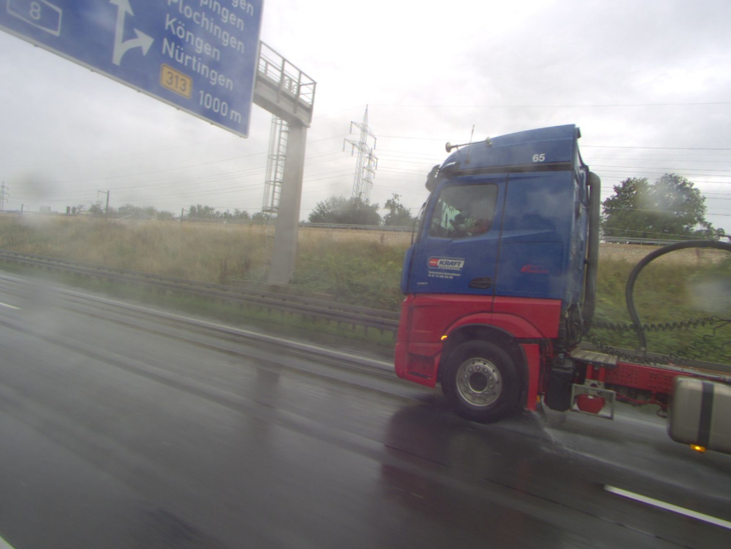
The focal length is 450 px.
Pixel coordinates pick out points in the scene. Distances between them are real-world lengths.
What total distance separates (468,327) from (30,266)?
90.8 ft

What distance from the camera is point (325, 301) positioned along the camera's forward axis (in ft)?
48.2

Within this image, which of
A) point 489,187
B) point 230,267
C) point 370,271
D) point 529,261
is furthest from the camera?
point 230,267

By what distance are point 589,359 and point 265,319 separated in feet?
38.8

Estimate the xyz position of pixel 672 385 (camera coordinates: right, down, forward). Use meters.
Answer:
(3.67, 1.28, 5.38)

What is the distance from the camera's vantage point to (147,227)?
33954mm

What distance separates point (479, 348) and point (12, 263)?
30858 mm

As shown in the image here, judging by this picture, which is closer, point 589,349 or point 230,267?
point 589,349

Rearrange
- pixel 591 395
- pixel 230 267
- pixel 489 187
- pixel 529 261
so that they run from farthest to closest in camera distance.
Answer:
1. pixel 230 267
2. pixel 489 187
3. pixel 529 261
4. pixel 591 395

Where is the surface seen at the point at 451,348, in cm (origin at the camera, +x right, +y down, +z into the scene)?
(114, 95, 598)

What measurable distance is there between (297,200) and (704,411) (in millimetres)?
15754

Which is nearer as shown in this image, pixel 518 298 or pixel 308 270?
pixel 518 298

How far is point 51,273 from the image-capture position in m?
23.5

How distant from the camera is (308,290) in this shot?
17.5 m

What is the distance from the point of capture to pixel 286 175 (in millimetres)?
19015

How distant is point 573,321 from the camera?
5.27 meters

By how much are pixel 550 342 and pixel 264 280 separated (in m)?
15.1

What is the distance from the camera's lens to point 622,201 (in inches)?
202

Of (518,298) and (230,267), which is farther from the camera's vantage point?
(230,267)

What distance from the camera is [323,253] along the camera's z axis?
76.7 ft

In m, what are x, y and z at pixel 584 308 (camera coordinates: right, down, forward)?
(2.55, 0.38, 5.24)

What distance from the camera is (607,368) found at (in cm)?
512

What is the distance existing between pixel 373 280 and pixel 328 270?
9.09 feet
